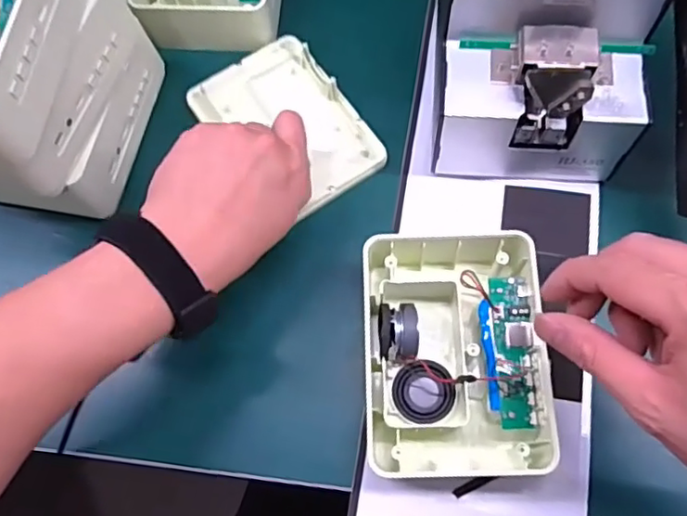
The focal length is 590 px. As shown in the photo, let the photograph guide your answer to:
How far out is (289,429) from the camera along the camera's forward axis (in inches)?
15.95

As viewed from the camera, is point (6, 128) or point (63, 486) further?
point (63, 486)

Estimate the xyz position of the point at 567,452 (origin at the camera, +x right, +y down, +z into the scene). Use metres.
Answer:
(0.140, 0.121, 0.364)

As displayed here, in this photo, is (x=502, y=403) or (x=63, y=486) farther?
(x=63, y=486)

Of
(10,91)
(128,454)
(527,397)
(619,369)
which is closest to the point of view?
(619,369)

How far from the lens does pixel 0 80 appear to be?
297mm

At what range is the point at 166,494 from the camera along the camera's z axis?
1.020m

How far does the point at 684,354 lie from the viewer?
227mm

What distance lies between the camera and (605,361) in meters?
0.256

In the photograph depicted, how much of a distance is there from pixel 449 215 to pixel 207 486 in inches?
31.94

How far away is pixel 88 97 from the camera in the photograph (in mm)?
383

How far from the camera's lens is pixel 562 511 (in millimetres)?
354

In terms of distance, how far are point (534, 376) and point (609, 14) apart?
0.758ft

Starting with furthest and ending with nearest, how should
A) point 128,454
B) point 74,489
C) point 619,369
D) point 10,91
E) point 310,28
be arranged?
point 74,489, point 310,28, point 128,454, point 10,91, point 619,369

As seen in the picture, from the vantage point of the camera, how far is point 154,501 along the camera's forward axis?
39.96 inches

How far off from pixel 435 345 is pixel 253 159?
0.557 ft

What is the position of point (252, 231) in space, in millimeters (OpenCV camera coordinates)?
(-51, -15, 339)

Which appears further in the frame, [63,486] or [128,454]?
[63,486]

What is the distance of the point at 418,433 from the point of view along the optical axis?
1.230 feet

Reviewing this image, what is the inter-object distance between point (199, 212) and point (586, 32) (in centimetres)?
24.6

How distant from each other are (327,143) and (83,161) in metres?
0.163

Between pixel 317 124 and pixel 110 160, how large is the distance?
5.81 inches

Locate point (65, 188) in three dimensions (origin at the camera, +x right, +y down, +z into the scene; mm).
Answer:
(-178, -44, 386)
